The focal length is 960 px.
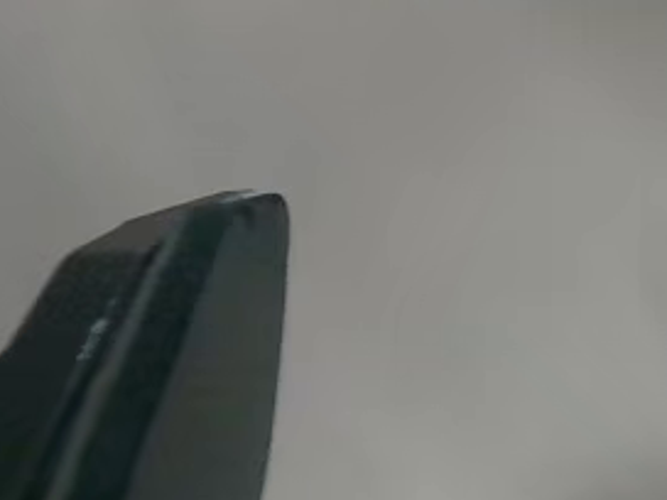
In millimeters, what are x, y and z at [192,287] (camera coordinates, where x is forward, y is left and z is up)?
(75, 10, -3)

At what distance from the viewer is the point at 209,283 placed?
0.253 feet

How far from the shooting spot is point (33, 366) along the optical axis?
0.224 ft

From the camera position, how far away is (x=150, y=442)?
0.07 metres

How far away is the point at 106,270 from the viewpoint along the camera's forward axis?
3.00 inches

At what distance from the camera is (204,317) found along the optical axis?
0.248 feet

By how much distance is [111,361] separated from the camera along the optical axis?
0.07 m

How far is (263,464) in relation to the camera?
0.298 ft

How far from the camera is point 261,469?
9.0cm

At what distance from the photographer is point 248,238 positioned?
0.09 m

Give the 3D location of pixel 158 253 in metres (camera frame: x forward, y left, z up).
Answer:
(0.077, 0.013, 0.000)
